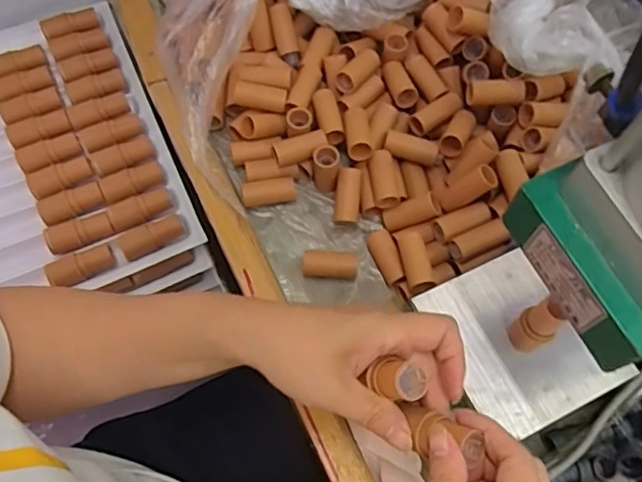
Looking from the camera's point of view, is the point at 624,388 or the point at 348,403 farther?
the point at 624,388

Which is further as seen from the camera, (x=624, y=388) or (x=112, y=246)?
(x=112, y=246)

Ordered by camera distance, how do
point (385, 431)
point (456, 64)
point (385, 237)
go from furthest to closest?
point (456, 64)
point (385, 237)
point (385, 431)

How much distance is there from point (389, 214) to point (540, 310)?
0.158m

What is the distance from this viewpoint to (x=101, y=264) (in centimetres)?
52.5

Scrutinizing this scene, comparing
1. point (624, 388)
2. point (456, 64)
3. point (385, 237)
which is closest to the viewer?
point (624, 388)

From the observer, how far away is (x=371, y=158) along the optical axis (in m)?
0.497

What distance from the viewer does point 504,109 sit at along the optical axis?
51.1 cm

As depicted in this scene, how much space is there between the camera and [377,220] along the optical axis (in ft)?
1.676

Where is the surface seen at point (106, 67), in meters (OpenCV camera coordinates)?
(-0.216, -0.175, 0.603)

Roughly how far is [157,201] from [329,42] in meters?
0.216

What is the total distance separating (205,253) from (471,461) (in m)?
0.322

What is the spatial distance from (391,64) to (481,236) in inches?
7.26

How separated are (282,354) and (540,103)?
0.320m

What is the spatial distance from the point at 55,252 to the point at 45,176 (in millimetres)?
73

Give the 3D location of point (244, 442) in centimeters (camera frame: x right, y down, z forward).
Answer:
(-7.0, 18.3, 52.7)

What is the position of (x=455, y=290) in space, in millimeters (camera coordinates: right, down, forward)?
(101, 37, 434)

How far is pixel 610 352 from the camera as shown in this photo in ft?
0.843

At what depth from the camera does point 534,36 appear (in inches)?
18.06

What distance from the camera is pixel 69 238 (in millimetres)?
530

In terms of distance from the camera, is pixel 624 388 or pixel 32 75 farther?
pixel 32 75

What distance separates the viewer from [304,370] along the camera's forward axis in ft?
1.082

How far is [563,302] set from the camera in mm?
275
